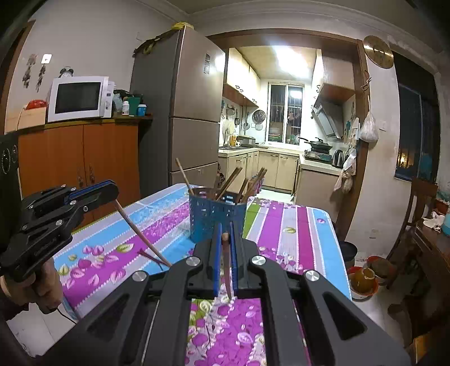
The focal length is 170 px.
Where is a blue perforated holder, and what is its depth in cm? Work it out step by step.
Pixel: (205, 211)
Endpoints: (189, 215), (245, 214)
Size in pixels = √((245 − 189)² + (215 − 214)²) = 56 px
Actual size ≈ 14.1 cm
Depth = focal length × actual size ÷ size in pixels = 170 × 14.1 ÷ 56 = 42.8 cm
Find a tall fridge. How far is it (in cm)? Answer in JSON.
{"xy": [179, 79], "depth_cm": 90.1}
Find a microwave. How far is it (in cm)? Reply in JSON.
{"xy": [97, 92], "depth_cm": 63.3}
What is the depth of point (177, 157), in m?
1.07
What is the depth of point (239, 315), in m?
0.24
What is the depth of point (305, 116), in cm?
311.4
